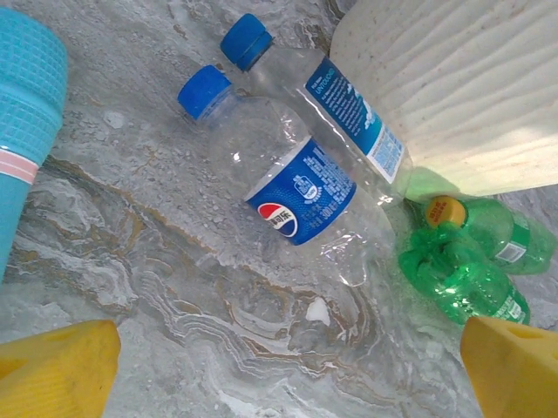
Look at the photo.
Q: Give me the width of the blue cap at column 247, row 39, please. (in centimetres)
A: 2.9 centimetres
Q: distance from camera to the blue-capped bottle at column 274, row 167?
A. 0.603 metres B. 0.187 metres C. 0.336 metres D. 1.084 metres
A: B
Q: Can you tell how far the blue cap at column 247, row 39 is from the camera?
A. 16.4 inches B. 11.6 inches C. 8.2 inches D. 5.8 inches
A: C
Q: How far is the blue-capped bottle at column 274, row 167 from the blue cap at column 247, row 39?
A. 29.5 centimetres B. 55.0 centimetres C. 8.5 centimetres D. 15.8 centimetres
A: C
